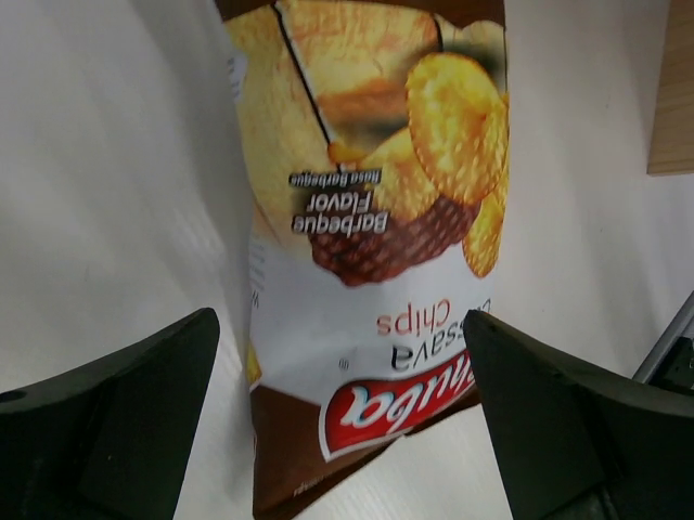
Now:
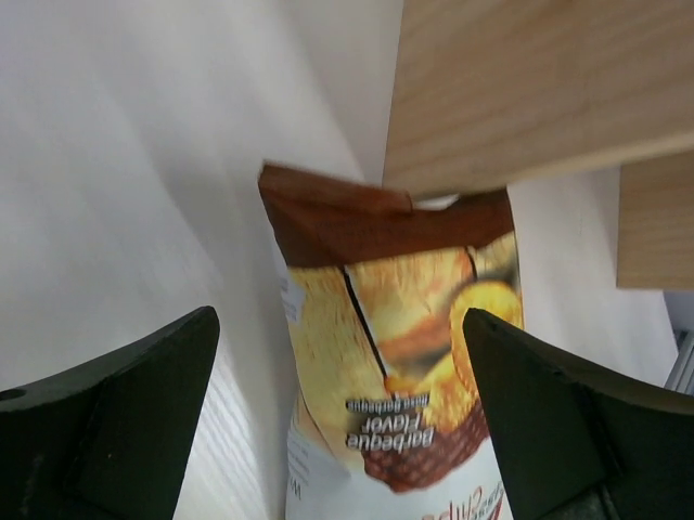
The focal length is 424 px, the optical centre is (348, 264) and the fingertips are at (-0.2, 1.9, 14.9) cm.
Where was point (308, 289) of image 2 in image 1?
[244, 46]
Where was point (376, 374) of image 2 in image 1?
[319, 140]
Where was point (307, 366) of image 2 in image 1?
[251, 145]
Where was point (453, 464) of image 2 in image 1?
[412, 260]
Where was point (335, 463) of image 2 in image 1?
[284, 254]
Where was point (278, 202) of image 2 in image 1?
out of view
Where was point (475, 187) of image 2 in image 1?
out of view
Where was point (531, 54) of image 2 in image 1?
out of view
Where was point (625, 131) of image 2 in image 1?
out of view
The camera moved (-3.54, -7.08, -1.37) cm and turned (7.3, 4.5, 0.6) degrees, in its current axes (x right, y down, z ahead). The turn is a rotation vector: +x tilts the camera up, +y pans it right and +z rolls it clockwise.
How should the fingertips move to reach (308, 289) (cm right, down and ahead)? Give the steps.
Match in image 1: (244, 46)
Lens distortion: small
With the camera's turn undone = (244, 46) rotated by (-7.3, -4.5, -0.6) degrees = (213, 108)
Disparity in y = 108 − 289 = -181 px
Pixels from centre = 108 − 264 = -156 px
Depth = (focal length × move down − pixels from centre × move ahead) / disparity = (424 × (-7.08) − (-156) × (-1.37)) / (-181) = (-3001.92 − 213.72) / (-181) = -3215.64 / (-181) = 17.8 cm
Right of the camera = (x − centre x) × depth / focal length = (308 − 348) × 17.8 / 424 = -1.7 cm
Down from the camera = (y − centre y) × depth / focal length = (289 − 264) × 17.8 / 424 = 1.0 cm
Offset = (right, down, depth) − fingertips = (-1.7, 1.0, 17.8) − (-0.2, 1.9, 14.9) = (-1.5, -0.9, 2.9) cm
Between the fingers? no
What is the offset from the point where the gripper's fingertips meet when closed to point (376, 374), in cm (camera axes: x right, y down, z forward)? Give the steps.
Match in image 1: (319, 140)
Lens distortion: small
With the camera's turn undone = (319, 140) rotated by (-7.3, -4.5, -0.6) degrees = (286, 197)
Disparity in y = 197 − 374 = -177 px
Pixels from centre = 197 − 264 = -67 px
Depth = (focal length × move down − pixels from centre × move ahead) / disparity = (424 × (-7.08) − (-67) × (-1.37)) / (-177) = (-3001.92 − 91.79) / (-177) = -3093.71 / (-177) = 17.5 cm
Right of the camera = (x − centre x) × depth / focal length = (376 − 348) × 17.5 / 424 = 1.2 cm
Down from the camera = (y − centre y) × depth / focal length = (374 − 264) × 17.5 / 424 = 4.5 cm
Offset = (right, down, depth) − fingertips = (1.2, 4.5, 17.5) − (-0.2, 1.9, 14.9) = (1.4, 2.6, 2.6) cm
Between the fingers? no
